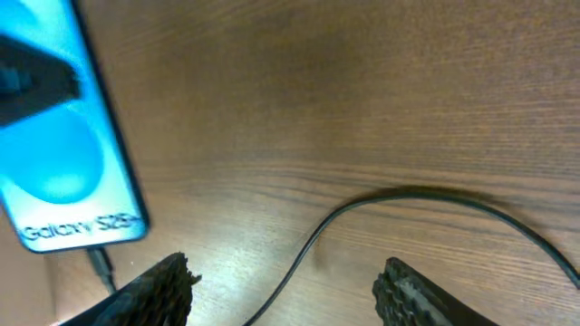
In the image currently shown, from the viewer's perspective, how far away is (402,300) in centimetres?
7.8

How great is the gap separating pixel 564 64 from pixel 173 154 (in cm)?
35.8

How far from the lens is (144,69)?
0.381m

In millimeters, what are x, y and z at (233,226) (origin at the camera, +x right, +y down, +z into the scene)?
(-58, 69, 315)

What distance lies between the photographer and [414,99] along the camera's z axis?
19.5 centimetres

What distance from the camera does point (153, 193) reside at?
15.84 inches

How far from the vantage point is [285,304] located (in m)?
0.283

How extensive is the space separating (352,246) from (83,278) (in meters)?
0.628

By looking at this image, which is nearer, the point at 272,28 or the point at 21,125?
the point at 21,125

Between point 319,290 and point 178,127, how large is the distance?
0.787 feet

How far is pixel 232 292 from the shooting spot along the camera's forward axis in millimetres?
329

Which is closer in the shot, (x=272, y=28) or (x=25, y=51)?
(x=25, y=51)

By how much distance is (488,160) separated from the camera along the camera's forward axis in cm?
17.5

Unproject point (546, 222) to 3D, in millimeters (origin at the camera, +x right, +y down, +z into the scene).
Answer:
(144, 34, 162)

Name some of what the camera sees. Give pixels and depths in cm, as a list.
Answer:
- charger [360,201]: 22.6 cm
- phone [63,154]: 14.7 cm

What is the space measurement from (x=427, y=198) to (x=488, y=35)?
4.11 inches

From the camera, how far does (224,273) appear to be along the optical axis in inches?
13.12
